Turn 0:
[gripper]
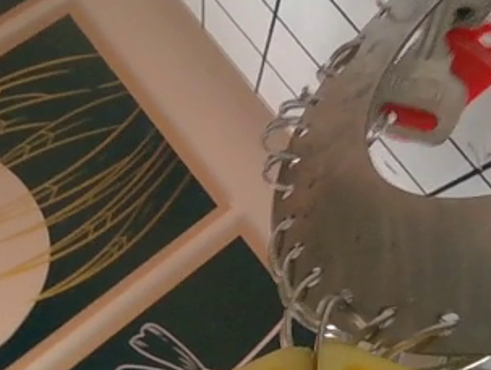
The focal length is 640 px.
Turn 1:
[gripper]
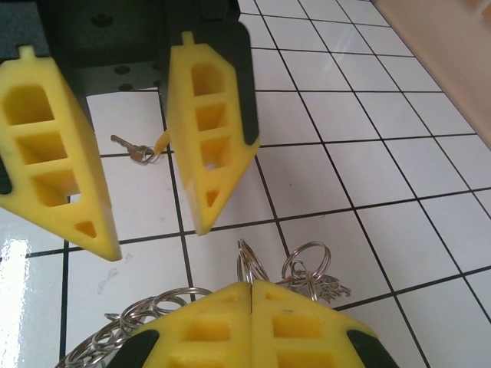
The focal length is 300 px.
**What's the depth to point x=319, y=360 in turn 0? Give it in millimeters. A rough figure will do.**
About 83 millimeters.

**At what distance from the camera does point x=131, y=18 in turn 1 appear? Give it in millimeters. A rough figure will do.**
About 102 millimeters.

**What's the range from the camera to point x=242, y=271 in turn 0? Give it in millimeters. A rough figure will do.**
About 758 millimeters.

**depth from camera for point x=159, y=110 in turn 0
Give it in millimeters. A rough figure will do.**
About 788 millimeters.

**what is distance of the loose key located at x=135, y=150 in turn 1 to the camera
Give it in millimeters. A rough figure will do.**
About 328 millimeters.

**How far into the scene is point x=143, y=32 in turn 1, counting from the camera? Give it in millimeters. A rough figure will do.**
About 110 millimeters.

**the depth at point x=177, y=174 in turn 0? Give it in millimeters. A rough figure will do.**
About 776 millimeters.

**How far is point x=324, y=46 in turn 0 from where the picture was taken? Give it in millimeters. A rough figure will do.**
About 497 millimeters.

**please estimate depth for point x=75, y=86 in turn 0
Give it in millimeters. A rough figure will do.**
About 792 millimeters.

